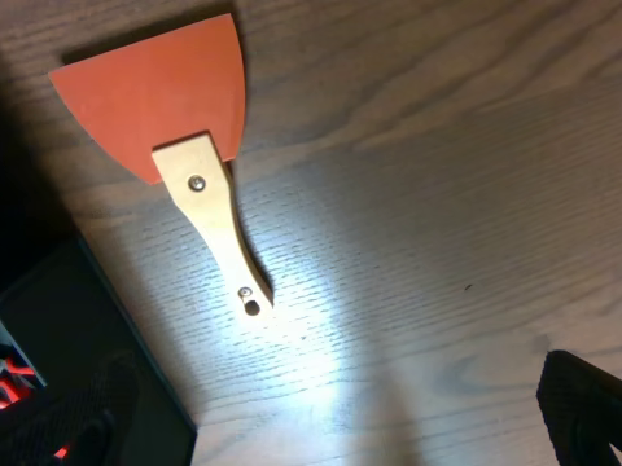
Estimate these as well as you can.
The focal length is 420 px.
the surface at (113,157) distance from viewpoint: 24 centimetres
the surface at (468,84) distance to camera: 24 centimetres
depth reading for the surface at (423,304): 30 centimetres
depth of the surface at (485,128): 25 centimetres
